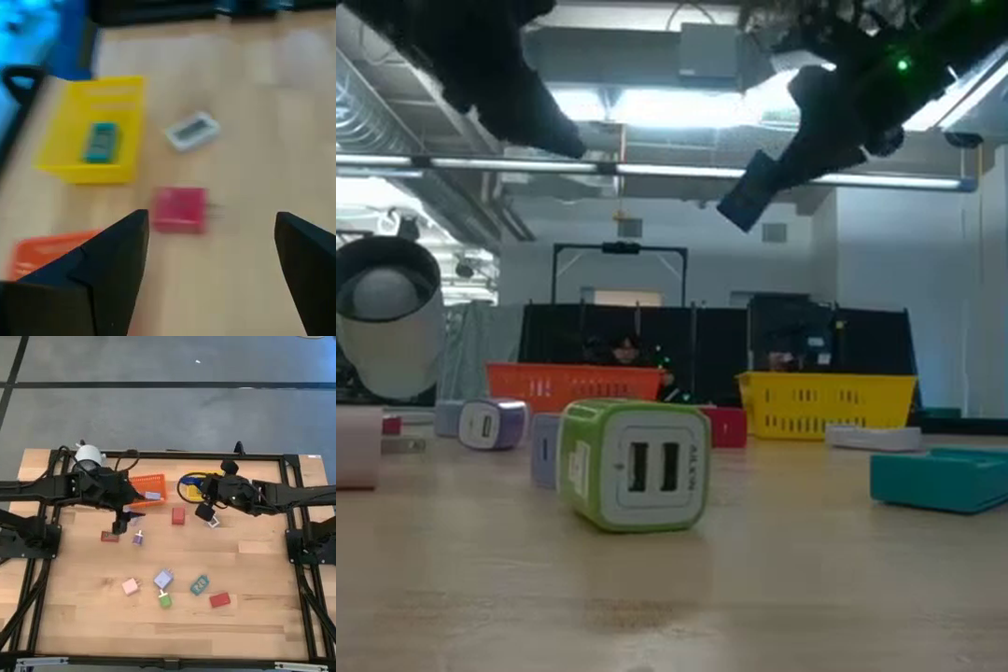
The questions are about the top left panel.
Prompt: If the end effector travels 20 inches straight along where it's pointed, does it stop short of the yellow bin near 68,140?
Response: no

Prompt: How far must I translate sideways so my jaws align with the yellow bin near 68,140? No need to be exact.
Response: Measured left/right from the fingertips, the yellow bin near 68,140 sits 7 inches left.

